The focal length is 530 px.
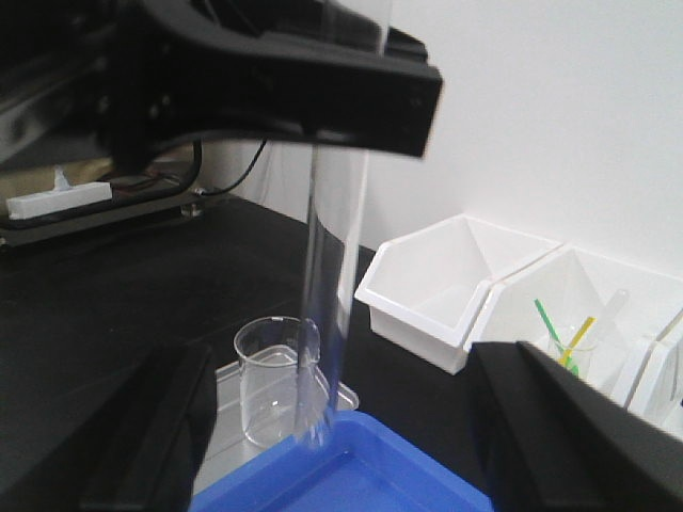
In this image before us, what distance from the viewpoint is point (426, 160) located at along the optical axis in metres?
0.84

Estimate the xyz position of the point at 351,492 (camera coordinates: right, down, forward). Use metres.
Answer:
(0.011, 0.220, 0.459)

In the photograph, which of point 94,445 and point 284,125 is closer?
point 94,445

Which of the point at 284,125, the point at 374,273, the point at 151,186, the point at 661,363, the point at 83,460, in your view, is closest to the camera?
the point at 83,460

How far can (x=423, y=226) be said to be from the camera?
872mm

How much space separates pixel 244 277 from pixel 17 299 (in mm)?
322

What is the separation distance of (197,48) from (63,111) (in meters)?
0.03

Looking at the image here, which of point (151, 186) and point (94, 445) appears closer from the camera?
point (94, 445)

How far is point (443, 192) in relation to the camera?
82.8 cm

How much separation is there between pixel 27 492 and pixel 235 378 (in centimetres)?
55.0

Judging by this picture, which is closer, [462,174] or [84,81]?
[84,81]

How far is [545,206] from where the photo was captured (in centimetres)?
71.3

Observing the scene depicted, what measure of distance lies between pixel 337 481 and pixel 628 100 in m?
0.53

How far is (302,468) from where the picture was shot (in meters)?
0.46

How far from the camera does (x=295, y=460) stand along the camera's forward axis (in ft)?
1.49

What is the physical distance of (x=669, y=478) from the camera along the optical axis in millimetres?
66

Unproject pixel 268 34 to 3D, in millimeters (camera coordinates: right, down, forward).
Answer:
(-14, -40, 103)

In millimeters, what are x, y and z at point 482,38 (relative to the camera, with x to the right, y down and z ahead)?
(198, -276, 725)

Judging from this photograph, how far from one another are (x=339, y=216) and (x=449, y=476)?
36.4 cm

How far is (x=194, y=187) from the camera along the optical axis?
1.09 metres

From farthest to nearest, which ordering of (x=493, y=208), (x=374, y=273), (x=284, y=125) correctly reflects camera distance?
(x=493, y=208), (x=374, y=273), (x=284, y=125)

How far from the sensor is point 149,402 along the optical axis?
97 mm
